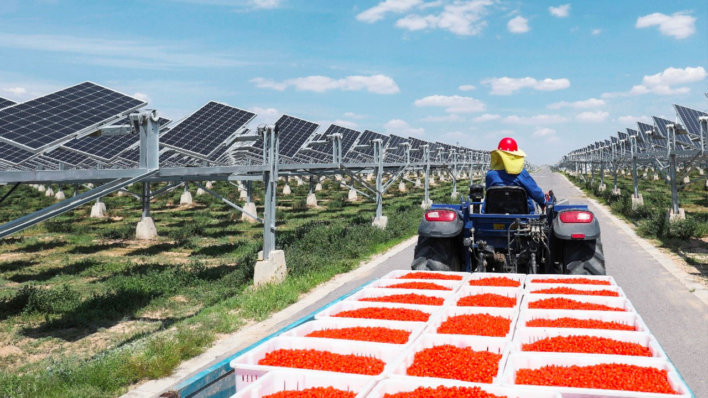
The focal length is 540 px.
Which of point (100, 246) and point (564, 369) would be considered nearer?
point (564, 369)

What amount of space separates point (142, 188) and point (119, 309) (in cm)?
865

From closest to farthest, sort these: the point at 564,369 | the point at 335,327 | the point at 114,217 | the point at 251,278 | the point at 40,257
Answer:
the point at 564,369 < the point at 335,327 < the point at 251,278 < the point at 40,257 < the point at 114,217

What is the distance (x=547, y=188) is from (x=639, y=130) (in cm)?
1548

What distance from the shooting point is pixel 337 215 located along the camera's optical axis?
25.4 meters

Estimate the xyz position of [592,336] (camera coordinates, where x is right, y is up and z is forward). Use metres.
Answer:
(1.67, -0.96, 3.77)

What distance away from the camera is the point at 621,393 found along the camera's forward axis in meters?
2.74

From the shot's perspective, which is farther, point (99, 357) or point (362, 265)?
point (362, 265)

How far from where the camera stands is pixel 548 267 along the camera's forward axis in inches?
300

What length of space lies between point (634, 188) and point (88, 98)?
25.2 meters

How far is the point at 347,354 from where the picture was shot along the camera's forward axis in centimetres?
364

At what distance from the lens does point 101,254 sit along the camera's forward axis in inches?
611

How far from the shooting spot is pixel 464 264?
8.34 meters

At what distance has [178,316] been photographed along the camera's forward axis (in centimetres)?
892

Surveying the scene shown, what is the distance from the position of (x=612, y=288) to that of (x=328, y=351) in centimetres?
311

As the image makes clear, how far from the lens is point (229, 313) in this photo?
8516mm

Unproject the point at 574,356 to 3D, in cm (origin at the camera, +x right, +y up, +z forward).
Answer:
(138, -98, 336)

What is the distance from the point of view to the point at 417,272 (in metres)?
6.33

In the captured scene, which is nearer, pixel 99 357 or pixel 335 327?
pixel 335 327

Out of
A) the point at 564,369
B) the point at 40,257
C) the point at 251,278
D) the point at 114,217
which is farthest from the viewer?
the point at 114,217

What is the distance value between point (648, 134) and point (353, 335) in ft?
86.2

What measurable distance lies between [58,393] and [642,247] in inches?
575

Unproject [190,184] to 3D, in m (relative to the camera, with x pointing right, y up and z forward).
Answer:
(-12.07, 1.04, 39.75)
